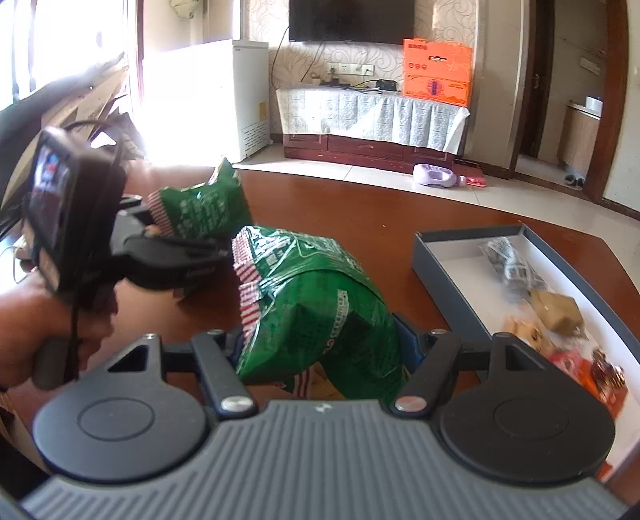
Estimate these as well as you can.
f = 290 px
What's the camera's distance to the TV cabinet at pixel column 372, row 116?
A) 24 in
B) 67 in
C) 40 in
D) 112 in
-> B
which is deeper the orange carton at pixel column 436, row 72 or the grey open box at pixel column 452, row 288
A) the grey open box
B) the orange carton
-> B
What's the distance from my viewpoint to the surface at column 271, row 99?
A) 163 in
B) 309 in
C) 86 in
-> C
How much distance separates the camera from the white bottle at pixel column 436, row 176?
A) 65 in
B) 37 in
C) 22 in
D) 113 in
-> A
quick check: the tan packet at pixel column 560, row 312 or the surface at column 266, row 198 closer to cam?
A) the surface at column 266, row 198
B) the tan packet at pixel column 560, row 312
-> B
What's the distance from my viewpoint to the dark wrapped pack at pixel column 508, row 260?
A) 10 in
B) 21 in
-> A
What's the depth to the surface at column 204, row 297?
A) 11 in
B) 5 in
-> A
